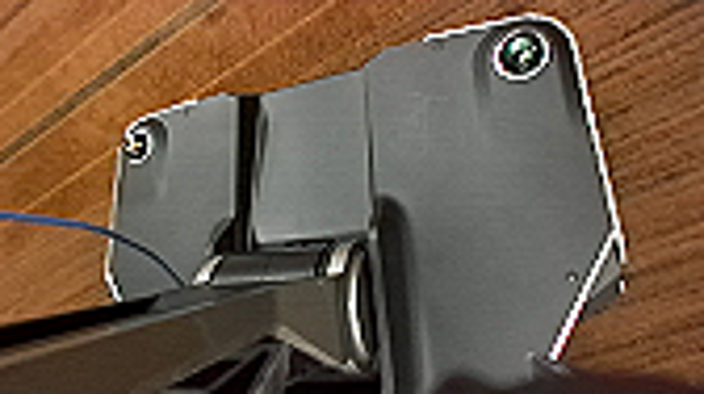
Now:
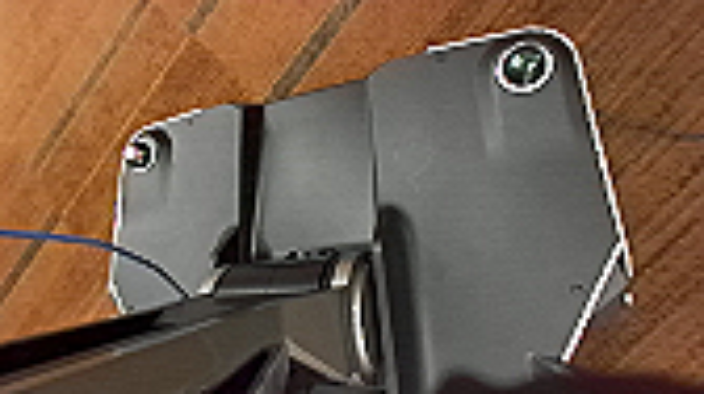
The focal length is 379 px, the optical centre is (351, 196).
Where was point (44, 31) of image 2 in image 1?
out of view
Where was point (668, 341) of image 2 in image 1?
out of view
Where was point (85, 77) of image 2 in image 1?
out of view
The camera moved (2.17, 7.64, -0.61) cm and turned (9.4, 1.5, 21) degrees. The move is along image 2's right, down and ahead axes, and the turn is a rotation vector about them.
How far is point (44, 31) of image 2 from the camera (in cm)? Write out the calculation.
Match in image 1: out of view, so can't triangulate
Depth by eye ≈ 109.1 cm
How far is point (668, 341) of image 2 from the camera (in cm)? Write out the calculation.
Match in image 1: out of view, so can't triangulate
Depth by eye ≈ 55.5 cm
